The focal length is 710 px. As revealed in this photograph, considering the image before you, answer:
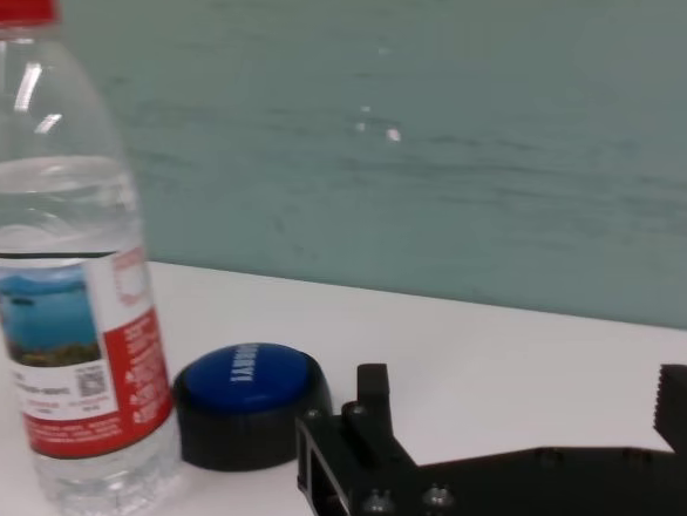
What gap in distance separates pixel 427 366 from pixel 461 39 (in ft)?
0.717

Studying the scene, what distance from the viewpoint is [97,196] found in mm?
277

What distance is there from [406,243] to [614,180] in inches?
6.17

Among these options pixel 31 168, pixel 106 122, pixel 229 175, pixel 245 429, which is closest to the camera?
pixel 31 168

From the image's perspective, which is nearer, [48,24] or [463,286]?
[48,24]

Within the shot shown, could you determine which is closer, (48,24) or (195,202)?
(48,24)

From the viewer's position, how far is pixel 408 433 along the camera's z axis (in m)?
0.371

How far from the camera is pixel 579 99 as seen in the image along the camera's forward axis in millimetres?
459

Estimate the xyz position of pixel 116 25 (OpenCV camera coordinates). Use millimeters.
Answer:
(-186, -191, 596)

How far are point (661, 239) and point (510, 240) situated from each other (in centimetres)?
9.8

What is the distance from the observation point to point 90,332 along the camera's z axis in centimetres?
28.3

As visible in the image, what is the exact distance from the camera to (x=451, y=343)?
0.469 metres

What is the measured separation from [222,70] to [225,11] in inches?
1.75

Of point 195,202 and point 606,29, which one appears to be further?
point 195,202

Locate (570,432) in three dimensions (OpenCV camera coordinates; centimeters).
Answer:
(11.7, 9.0, 36.6)

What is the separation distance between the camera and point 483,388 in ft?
1.350

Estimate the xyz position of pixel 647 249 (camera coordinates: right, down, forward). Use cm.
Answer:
(20.1, -0.6, 47.0)

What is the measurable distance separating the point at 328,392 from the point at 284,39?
0.285 meters

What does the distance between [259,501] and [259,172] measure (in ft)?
1.043

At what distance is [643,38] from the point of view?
0.432 meters

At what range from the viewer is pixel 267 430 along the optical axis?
339 millimetres

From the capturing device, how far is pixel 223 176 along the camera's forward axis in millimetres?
599

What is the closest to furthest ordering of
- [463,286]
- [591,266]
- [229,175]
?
1. [591,266]
2. [463,286]
3. [229,175]
